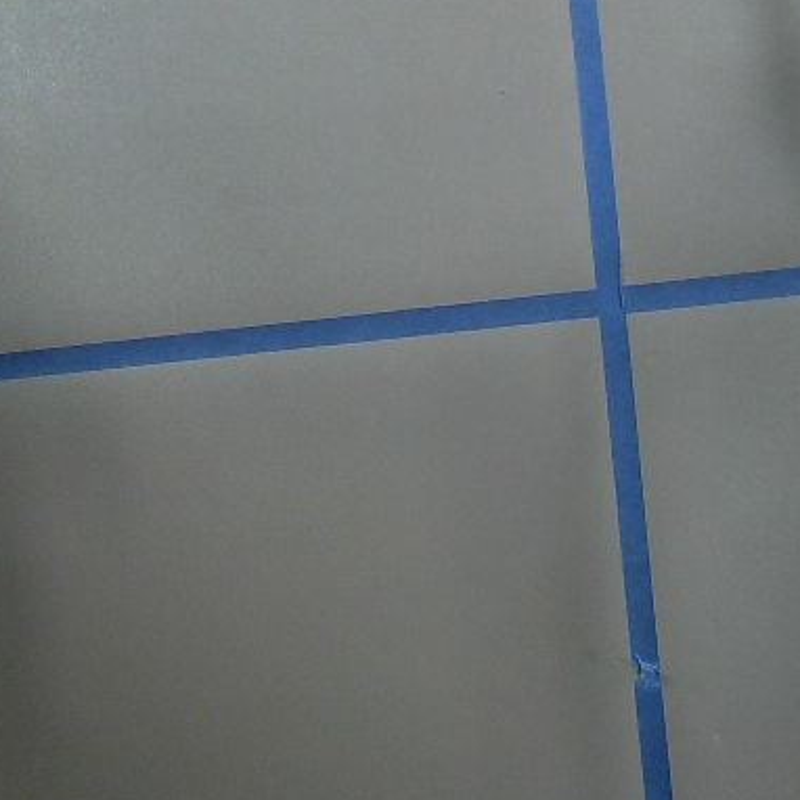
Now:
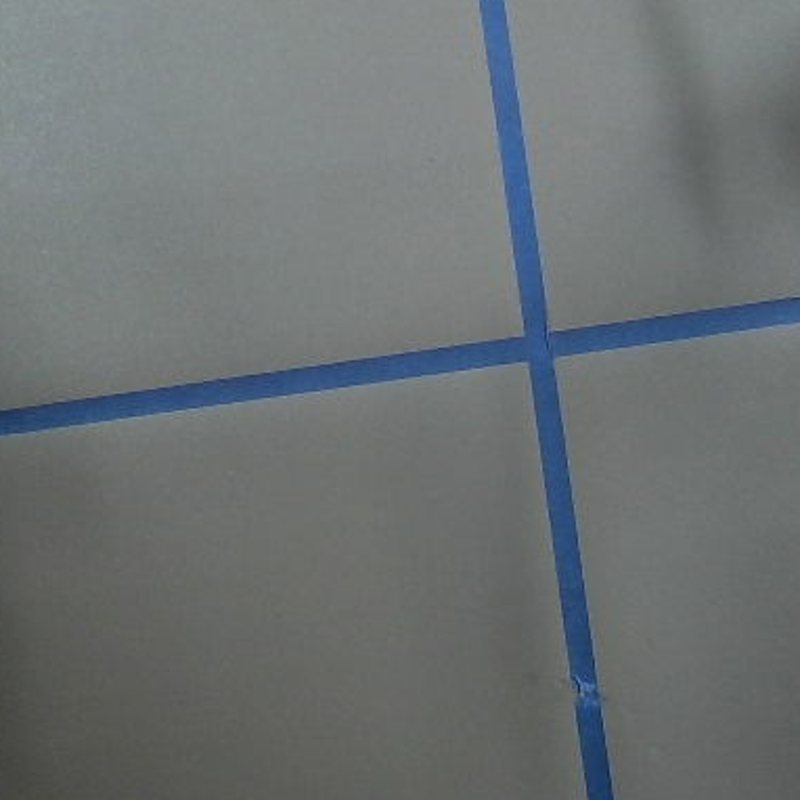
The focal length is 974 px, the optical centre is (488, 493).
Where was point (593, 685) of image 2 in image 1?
[655, 665]
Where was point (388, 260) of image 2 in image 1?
[451, 201]
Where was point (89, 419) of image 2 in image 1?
[122, 363]
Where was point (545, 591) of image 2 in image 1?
[607, 565]
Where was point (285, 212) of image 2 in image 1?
[341, 145]
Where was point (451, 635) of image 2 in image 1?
[505, 608]
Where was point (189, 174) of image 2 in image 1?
[237, 99]
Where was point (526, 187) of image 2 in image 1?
[604, 126]
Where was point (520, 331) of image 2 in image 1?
[591, 284]
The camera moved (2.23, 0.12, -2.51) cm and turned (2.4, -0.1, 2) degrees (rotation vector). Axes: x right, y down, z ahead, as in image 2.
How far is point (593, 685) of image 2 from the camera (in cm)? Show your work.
Same point in image 1: (655, 665)
Lens distortion: small
Corrected for the turn = (655, 665) rotated by (-2.4, 0.1, -2) degrees = (665, 701)
Disparity in x = 665 - 593 = 72 px
Pixels from centre = 665 - 488 = 177 px
Depth = (focal length * move right - pixels from centre * move ahead) / disparity = (974 * 2.23 - 177 * (-2.51)) / 72 = (2172.02 - (-444.27)) / 72 = 2616.29 / 72 = 36.3 cm
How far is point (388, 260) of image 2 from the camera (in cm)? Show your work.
Same point in image 1: (451, 201)
Lens distortion: small
Corrected for the turn = (451, 201) rotated by (-2.4, 0.1, -2) degrees = (444, 246)
Disparity in x = 444 - 388 = 56 px
Pixels from centre = 444 - 488 = -44 px
Depth = (focal length * move right - pixels from centre * move ahead) / disparity = (974 * 2.23 - (-44) * (-2.51)) / 56 = (2172.02 - 110.44) / 56 = 2061.58 / 56 = 36.8 cm
